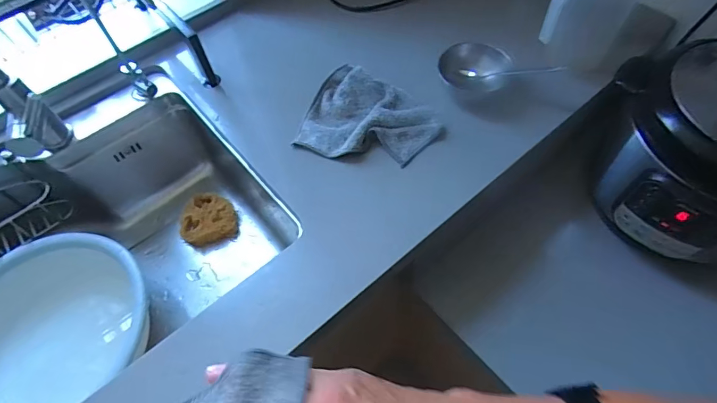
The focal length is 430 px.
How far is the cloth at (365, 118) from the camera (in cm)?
63.9
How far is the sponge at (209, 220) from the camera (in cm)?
81.1
